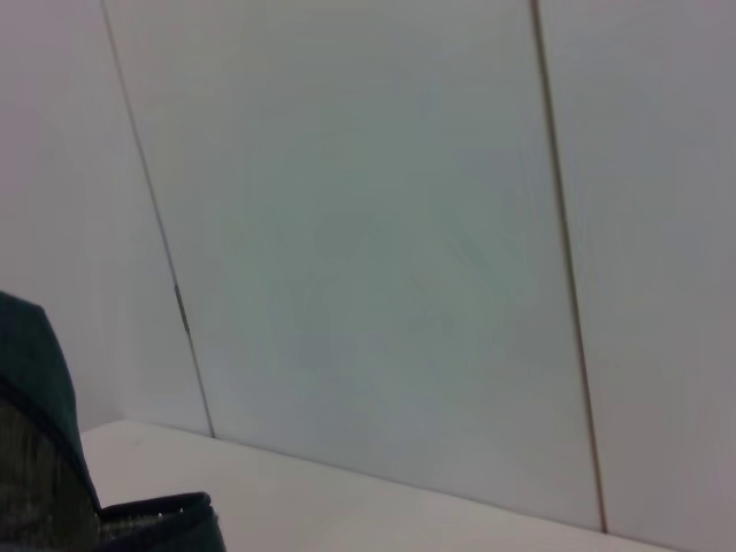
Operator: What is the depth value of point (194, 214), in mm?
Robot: I'd estimate 576 millimeters.
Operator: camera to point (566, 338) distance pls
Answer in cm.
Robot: It's 38.2 centimeters away.
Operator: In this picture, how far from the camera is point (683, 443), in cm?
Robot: I'd estimate 35.9 centimeters.
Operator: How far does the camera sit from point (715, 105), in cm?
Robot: 31.0 centimeters, roughly.
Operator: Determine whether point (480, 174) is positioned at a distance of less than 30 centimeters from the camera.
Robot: no
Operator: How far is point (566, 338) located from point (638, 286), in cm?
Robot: roughly 5.0 centimeters
